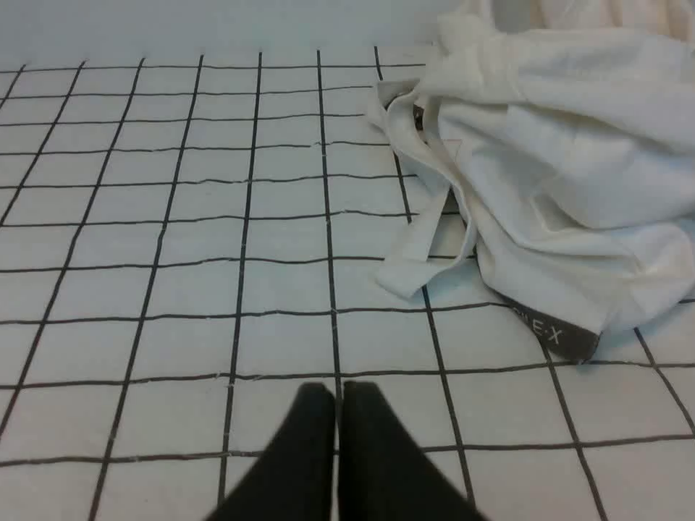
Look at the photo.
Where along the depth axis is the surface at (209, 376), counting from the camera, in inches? 11.6
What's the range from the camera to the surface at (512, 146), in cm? 31.9
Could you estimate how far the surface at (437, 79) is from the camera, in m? 0.348
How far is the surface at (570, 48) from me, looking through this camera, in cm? 31.0
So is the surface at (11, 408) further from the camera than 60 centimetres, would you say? no
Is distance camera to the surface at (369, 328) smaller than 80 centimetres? yes
